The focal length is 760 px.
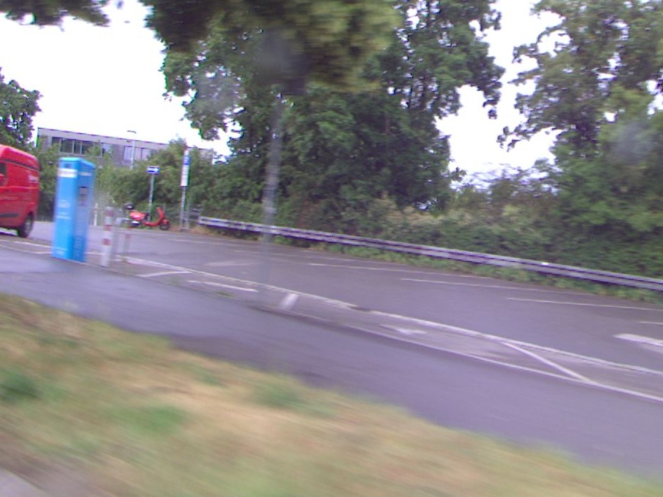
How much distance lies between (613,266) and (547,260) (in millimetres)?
2325

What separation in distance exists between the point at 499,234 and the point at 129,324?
58.5 ft

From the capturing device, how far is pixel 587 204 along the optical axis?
2226 centimetres

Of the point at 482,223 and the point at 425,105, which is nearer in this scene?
the point at 482,223

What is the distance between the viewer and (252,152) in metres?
35.4

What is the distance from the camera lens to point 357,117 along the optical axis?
29.3m

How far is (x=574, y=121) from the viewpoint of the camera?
25.1 meters

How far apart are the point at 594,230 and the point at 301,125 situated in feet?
37.8

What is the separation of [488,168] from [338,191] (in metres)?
7.26

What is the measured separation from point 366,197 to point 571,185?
8.83 meters

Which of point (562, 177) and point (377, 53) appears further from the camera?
point (562, 177)

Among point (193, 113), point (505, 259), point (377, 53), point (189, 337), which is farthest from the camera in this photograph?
point (193, 113)

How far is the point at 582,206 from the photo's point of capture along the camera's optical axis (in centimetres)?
2228

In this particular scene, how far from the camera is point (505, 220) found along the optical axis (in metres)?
24.8

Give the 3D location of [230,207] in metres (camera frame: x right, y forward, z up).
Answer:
(-4.20, 34.41, 1.69)

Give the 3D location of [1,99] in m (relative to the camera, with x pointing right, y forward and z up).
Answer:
(-24.81, 65.25, 11.15)

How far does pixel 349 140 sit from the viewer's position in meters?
27.2

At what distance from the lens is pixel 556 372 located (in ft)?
29.5

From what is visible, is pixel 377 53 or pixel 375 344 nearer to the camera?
pixel 375 344

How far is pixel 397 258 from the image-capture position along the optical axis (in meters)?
27.1

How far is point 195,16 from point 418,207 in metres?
21.3

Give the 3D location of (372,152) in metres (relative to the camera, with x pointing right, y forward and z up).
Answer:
(1.64, 29.68, 3.60)

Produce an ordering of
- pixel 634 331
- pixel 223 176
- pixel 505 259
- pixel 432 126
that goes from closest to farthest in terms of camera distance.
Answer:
pixel 634 331
pixel 505 259
pixel 432 126
pixel 223 176
